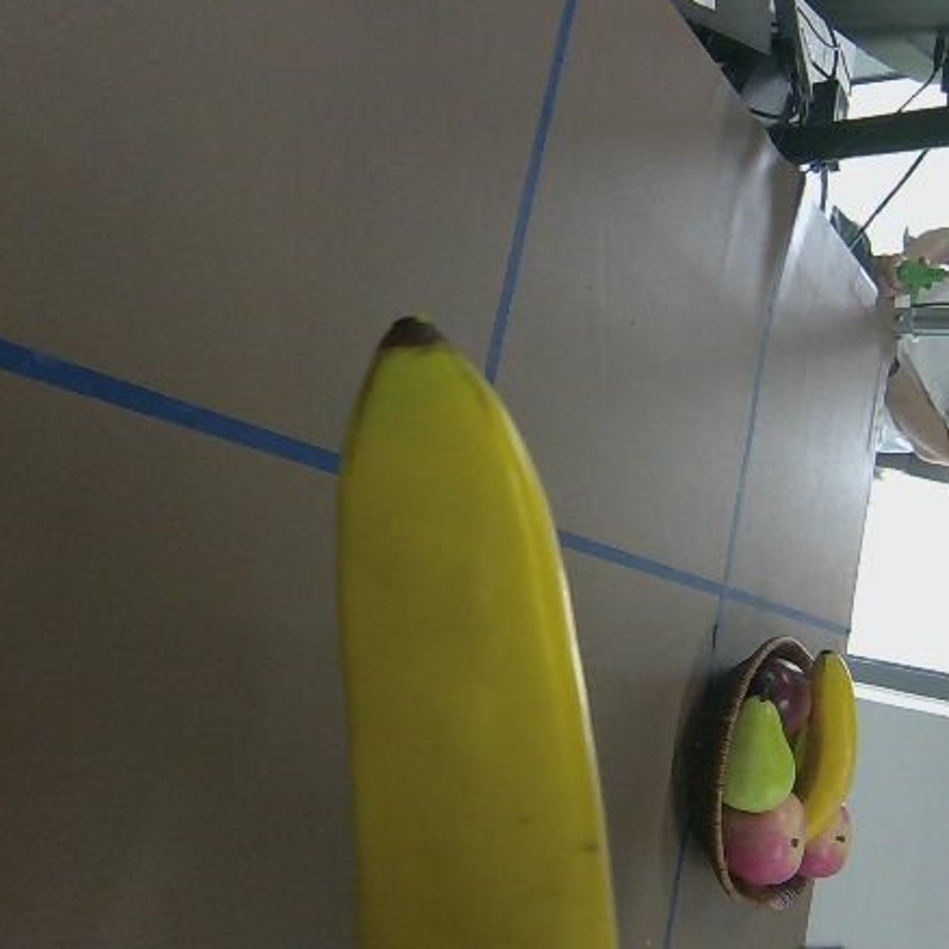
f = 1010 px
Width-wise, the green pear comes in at 52 millimetres.
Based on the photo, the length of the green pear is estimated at 90 millimetres.
